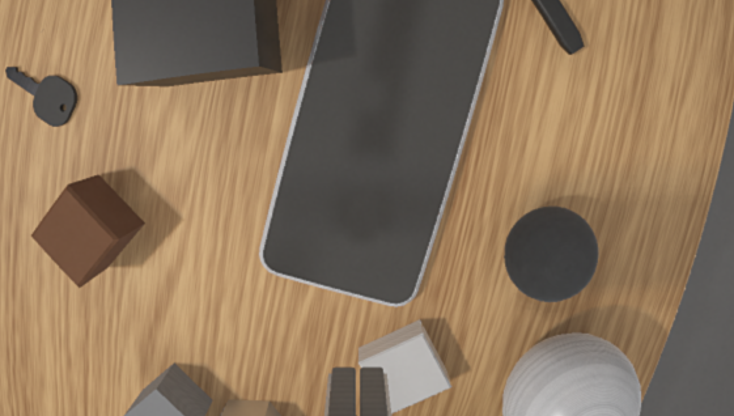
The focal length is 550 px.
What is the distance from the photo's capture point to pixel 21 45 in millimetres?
234

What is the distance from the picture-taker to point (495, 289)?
0.260 metres

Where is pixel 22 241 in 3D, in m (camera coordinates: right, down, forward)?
(-0.185, 0.020, 0.255)

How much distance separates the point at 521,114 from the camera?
24.3 cm

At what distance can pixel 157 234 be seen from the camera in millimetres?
254

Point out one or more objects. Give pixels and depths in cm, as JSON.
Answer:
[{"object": "cube", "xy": [194, 5], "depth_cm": 18.0}, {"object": "phone", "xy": [380, 123], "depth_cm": 23.5}, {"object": "block", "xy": [407, 365], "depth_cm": 24.9}, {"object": "ball", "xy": [551, 254], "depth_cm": 21.4}]

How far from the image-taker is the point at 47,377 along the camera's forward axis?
10.68 inches

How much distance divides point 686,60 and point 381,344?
8.17 inches

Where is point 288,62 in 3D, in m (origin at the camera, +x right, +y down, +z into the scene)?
(-0.035, -0.065, 0.238)

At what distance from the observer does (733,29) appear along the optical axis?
0.233 metres

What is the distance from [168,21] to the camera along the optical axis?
18.1 centimetres

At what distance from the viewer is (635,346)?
267 mm
